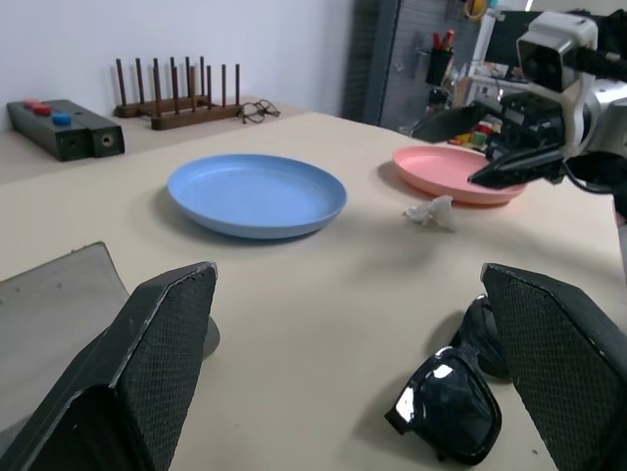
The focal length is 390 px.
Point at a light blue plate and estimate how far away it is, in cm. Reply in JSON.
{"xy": [242, 195], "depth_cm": 43.6}
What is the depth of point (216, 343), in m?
0.242
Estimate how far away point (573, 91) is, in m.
0.284
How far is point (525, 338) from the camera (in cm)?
8.2
